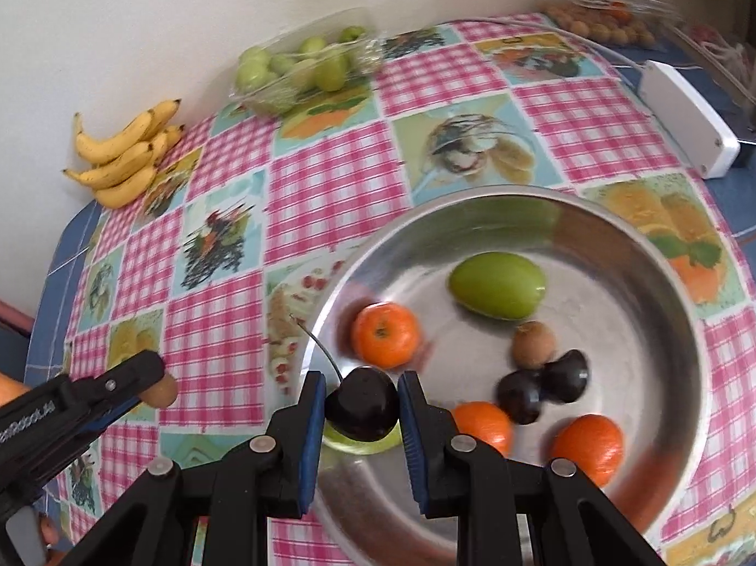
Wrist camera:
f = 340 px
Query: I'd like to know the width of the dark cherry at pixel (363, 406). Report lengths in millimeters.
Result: 25 mm.
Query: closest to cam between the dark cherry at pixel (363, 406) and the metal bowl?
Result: The dark cherry.
